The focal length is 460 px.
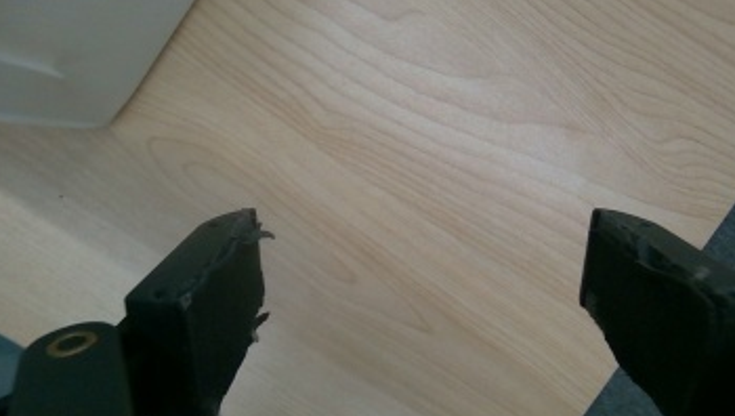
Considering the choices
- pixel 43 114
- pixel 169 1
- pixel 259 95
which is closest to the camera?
pixel 43 114

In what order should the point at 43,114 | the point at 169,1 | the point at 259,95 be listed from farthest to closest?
the point at 259,95 → the point at 169,1 → the point at 43,114

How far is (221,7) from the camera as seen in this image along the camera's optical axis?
0.226 metres

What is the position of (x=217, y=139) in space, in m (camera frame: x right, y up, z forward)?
(-0.075, 0.034, 0.233)

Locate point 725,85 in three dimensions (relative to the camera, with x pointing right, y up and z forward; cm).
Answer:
(19.0, 6.5, 23.4)

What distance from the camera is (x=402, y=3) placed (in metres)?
0.227

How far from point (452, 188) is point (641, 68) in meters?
0.117

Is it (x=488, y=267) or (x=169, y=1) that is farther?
(x=488, y=267)

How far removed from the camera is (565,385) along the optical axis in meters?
0.249

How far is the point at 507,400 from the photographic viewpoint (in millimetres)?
249

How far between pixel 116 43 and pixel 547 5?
0.656ft

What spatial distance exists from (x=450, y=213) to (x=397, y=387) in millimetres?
100

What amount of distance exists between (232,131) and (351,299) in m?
0.106

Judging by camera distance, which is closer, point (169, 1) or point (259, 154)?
point (169, 1)

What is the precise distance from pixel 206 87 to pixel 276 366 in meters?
0.149

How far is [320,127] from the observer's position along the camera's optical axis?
23.3cm

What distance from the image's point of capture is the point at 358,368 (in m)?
0.246

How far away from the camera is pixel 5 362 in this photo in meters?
0.243

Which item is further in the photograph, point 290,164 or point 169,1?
point 290,164

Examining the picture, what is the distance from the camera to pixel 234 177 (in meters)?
0.235

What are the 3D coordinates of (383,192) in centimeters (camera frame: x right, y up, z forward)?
(0.8, 0.8, 23.7)

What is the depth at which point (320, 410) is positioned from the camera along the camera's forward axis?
24.8 centimetres

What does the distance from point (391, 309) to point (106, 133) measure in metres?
0.171
